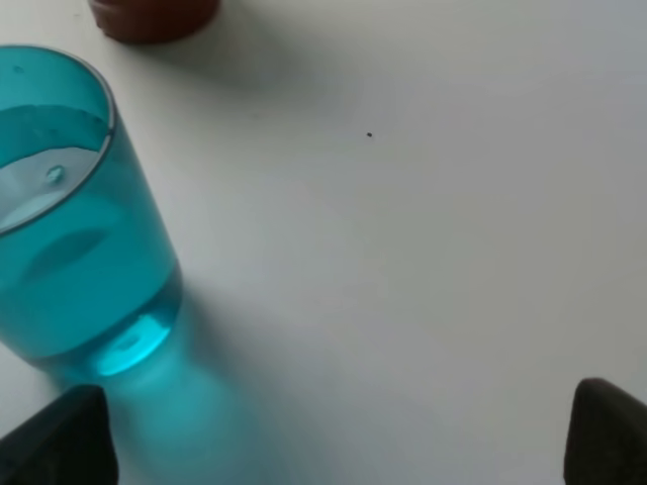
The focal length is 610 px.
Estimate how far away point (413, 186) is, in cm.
26.7
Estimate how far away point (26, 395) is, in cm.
22.1
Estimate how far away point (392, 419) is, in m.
0.215
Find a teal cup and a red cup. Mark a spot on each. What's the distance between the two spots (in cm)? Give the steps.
Teal cup: pixel (72, 222), depth ≈ 15.2 cm
Red cup: pixel (153, 16), depth ≈ 30.6 cm
Offset in the image plane ≈ 10.9 cm
Depth offset = 30.6 - 15.2 = 15.4 cm
Straight-line distance = √(offset in the image plane² + depth offset²) = √(10.9² + 15.4²) = 18.9 cm
